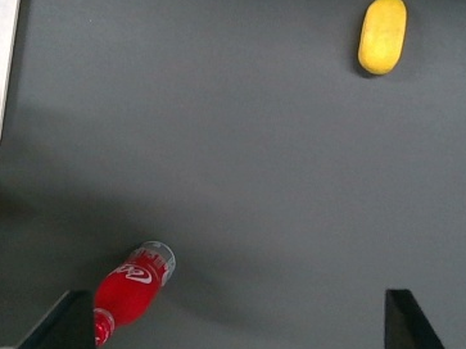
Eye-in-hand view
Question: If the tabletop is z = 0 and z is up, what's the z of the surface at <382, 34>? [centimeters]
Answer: 5.1 cm

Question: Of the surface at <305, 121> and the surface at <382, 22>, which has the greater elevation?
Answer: the surface at <382, 22>

